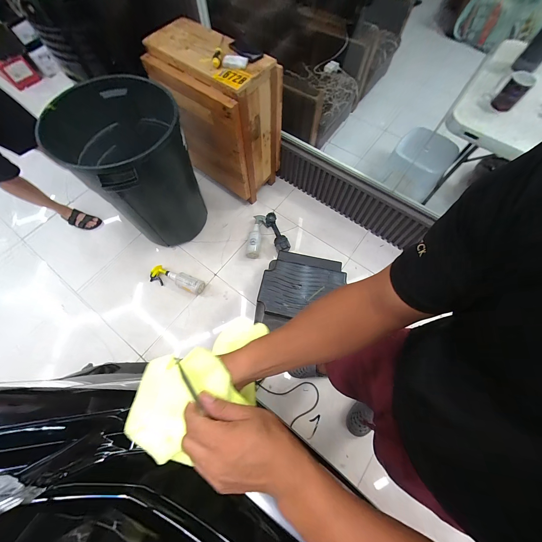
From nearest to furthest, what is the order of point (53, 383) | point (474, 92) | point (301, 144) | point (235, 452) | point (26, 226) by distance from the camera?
point (235, 452)
point (53, 383)
point (474, 92)
point (301, 144)
point (26, 226)

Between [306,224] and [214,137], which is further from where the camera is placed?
[306,224]

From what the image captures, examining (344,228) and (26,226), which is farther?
(26,226)

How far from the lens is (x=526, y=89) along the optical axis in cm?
77.9

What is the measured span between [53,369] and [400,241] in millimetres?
2008

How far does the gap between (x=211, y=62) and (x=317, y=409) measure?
1669 millimetres

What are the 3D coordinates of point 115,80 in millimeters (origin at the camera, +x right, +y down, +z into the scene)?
(-719, -885, 1056)

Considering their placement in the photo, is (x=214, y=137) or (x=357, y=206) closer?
(x=214, y=137)

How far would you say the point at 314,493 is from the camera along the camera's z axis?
216mm

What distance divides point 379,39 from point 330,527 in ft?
7.577

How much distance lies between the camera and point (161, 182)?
3.715 feet

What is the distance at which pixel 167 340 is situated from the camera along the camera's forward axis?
1.256m

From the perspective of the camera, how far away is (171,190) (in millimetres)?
1204

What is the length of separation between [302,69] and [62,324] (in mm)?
2152

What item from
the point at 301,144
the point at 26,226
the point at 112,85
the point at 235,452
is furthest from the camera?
the point at 26,226

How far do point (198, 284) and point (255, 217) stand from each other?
55.7 cm

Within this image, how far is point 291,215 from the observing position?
4.882ft

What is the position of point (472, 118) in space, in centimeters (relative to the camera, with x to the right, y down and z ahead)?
(76.7, -58.3, 87.0)

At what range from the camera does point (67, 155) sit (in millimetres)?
1123

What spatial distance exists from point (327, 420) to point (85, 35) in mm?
2157

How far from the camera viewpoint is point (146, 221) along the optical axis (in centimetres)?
120.5

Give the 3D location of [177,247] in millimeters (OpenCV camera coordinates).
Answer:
(-587, -150, 1439)

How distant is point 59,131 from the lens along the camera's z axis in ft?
3.445
